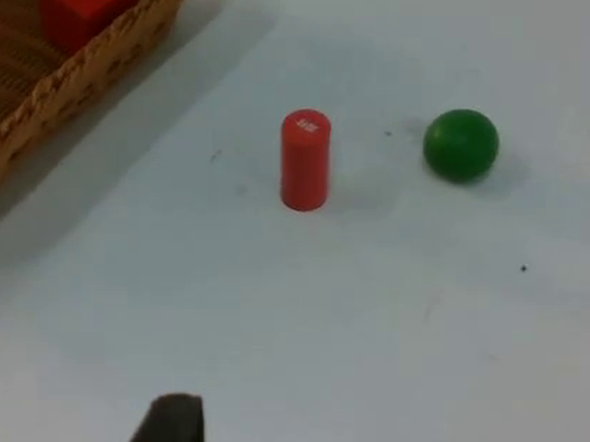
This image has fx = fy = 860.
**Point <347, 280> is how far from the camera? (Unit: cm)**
~48.9 centimeters.

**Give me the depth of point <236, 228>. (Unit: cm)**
~51.5 centimeters.

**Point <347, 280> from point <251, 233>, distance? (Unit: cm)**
~6.5 centimeters.

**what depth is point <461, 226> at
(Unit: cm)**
~51.5 centimeters.

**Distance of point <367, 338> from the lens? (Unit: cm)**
~46.3 centimeters.

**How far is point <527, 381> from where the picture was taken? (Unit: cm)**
~44.6 centimeters.

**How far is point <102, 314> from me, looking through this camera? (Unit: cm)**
~47.4 centimeters.

